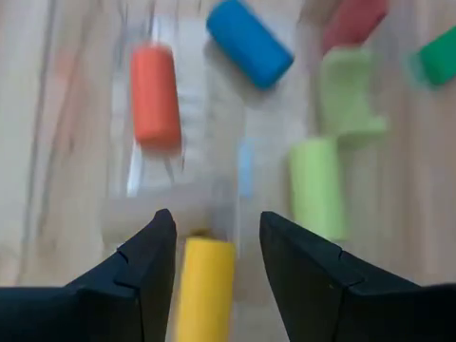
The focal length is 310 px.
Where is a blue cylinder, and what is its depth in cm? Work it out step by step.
Position in the image: (246, 41)
Opposite edges: (230, 58), (264, 27)
Apparent span = √((264 − 230)² + (58 − 27)²) = 46 px
True span ≈ 2.9 cm
Depth = focal length × true span / apparent span = 310 × 2.9 / 46 = 19.5 cm
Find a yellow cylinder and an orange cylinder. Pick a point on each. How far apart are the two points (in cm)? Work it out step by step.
Yellow cylinder: pixel (208, 267), depth ≈ 17.3 cm
Orange cylinder: pixel (155, 110), depth ≈ 18.6 cm
Difference across the image ≈ 9.6 cm
Depth difference = 18.6 − 17.3 = 1.3 cm
Straight-line distance = √(difference across the image² + depth difference²) = √(9.6² + 1.3²) = 9.7 cm
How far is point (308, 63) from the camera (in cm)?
22.9
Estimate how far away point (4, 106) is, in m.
0.21
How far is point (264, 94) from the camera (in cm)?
22.2
